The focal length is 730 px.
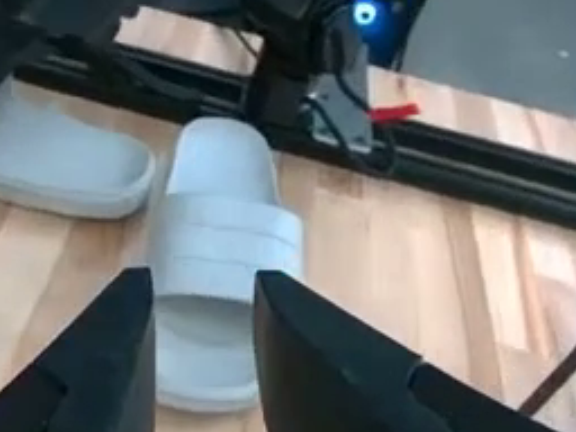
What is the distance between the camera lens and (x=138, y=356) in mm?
75

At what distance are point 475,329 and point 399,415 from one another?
0.495 m

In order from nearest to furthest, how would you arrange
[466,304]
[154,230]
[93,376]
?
[93,376]
[154,230]
[466,304]

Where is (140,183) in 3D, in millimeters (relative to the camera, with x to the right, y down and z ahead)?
(-106, -23, 516)

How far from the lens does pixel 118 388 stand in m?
0.068

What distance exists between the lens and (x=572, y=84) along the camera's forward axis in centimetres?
280.0

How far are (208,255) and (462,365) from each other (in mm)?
193

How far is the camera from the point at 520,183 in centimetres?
67.6

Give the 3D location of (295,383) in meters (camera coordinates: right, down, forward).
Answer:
(0.000, 0.020, 0.090)

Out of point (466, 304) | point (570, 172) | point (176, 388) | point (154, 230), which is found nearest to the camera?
point (176, 388)

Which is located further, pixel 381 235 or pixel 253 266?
pixel 381 235

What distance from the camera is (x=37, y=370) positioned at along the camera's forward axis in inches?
2.75

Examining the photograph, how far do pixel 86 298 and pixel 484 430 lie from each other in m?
0.422

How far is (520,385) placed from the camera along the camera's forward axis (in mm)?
524

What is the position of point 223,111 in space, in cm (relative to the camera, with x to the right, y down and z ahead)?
(-5.6, -8.9, 62.3)

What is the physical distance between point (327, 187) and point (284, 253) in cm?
16.1

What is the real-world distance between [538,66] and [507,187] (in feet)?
7.729

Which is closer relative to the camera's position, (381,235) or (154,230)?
(154,230)

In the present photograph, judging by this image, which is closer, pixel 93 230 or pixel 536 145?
pixel 93 230

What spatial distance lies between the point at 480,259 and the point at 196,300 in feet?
0.849

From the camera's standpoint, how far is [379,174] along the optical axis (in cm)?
63.9

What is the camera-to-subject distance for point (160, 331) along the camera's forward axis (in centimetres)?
43.8

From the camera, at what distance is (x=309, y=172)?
62.3cm
